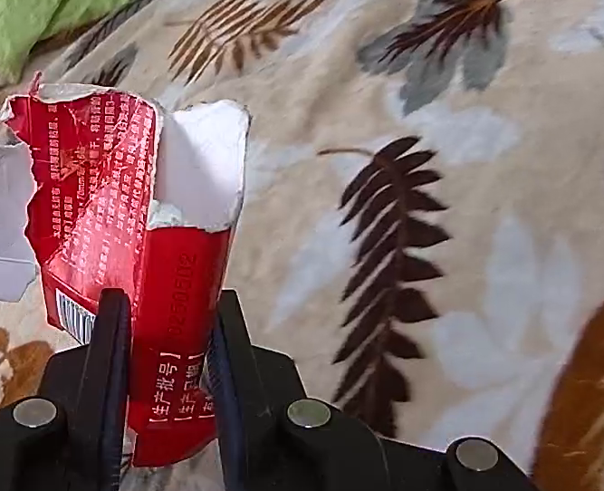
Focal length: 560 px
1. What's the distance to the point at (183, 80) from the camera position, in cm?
45.2 centimeters
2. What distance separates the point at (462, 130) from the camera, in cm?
30.4 centimeters
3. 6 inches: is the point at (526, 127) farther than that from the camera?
yep
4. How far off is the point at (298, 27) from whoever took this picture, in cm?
42.8 centimeters
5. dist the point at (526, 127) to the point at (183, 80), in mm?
292 millimeters
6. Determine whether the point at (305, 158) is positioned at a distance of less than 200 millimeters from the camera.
nope
